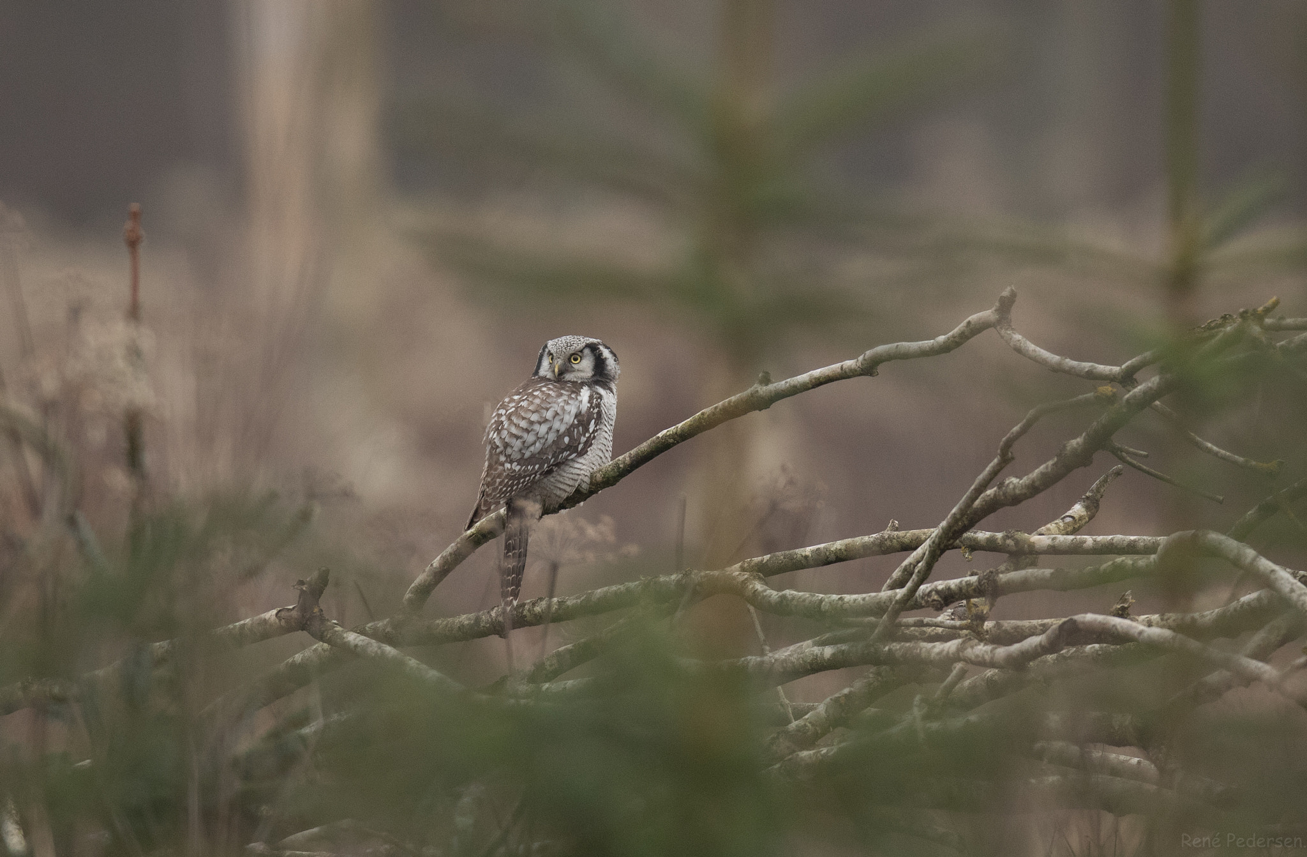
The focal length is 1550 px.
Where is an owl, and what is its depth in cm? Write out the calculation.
Pixel: (547, 444)
Endpoints: (505, 635), (588, 336)
Apparent span = √((588 - 505)² + (635 - 336)²) = 310 px
Physical span ≈ 37.0 cm
Distance from the camera = focal length · physical span / apparent span = 1550 · 37.0 / 310 = 185.0 cm
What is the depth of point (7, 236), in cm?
123.3
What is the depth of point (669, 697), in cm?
96.6
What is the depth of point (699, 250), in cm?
110.1
